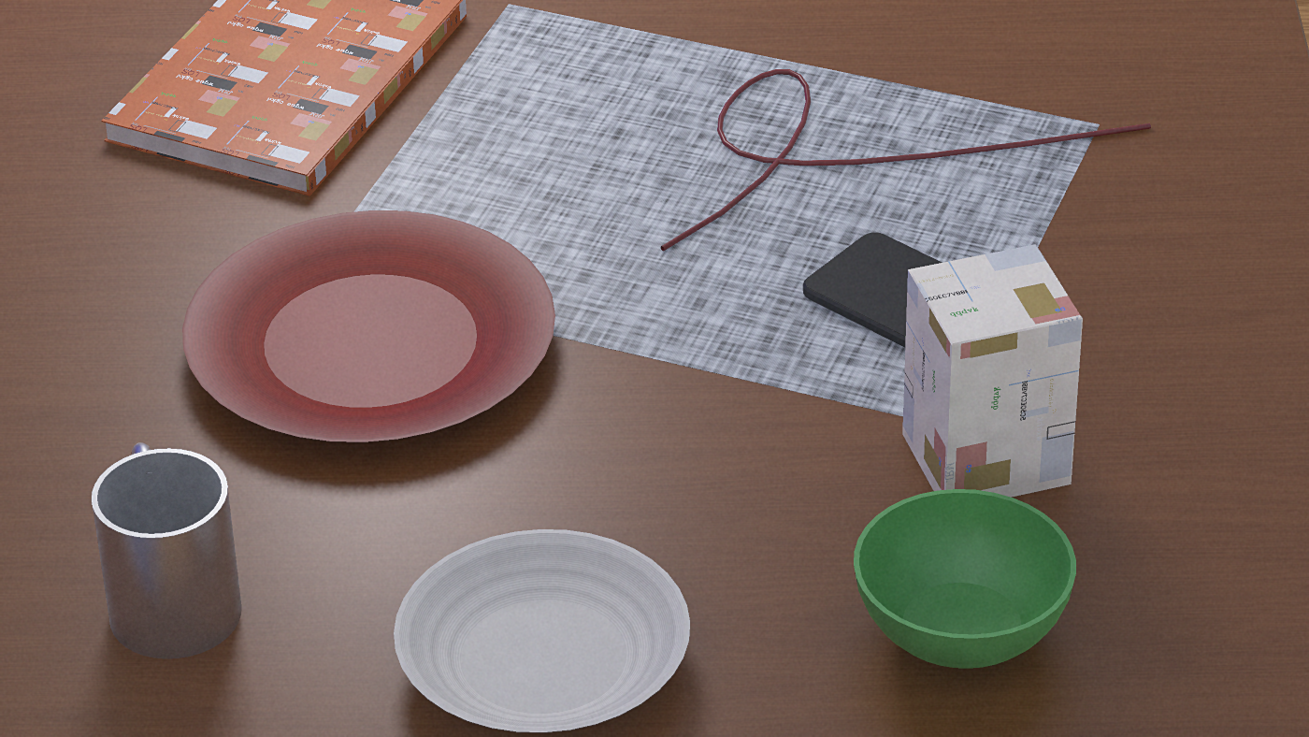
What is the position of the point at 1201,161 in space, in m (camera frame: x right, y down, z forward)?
(0.345, -0.131, 2.366)

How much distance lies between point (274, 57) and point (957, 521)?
25.03 inches

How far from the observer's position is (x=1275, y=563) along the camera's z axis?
81.61 inches

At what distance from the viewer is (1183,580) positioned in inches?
81.24

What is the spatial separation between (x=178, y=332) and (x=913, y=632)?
53.2 centimetres

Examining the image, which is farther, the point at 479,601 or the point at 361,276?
the point at 361,276

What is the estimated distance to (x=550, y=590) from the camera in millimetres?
2056

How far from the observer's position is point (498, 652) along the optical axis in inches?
79.62

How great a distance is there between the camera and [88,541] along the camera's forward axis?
2.104 metres

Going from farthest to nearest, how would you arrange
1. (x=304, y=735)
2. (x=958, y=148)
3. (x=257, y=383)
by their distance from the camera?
(x=958, y=148) > (x=257, y=383) > (x=304, y=735)

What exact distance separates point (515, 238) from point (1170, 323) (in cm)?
40.4

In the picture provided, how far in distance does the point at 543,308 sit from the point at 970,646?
400mm

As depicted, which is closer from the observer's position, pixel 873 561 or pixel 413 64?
pixel 873 561

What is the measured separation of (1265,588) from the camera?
80.99 inches

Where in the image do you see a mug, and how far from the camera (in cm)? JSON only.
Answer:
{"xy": [166, 552], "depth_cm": 198.0}

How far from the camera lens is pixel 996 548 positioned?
6.742ft

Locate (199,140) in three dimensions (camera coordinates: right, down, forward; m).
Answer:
(-0.288, -0.144, 2.373)

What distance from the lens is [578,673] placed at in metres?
2.008
